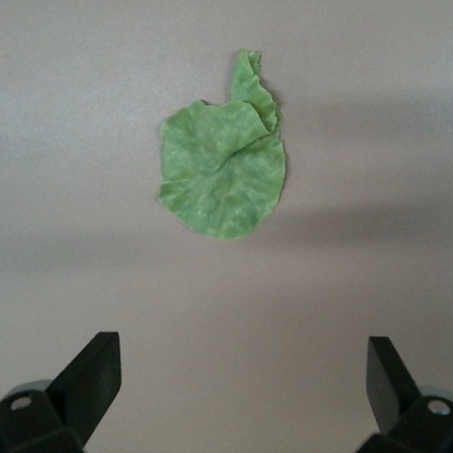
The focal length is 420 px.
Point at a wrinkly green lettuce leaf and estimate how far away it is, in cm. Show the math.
Position in the image: (222, 152)
Endpoints: (162, 142), (282, 146)
Apparent size = √((282 − 162)² + (146 − 142)²) = 120 px
Physical size ≈ 9.6 cm
Depth = focal length × physical size / apparent size = 420 × 9.6 / 120 = 33.6 cm
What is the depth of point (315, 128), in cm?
34.2
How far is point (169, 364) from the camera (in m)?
0.384
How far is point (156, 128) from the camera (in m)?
0.343
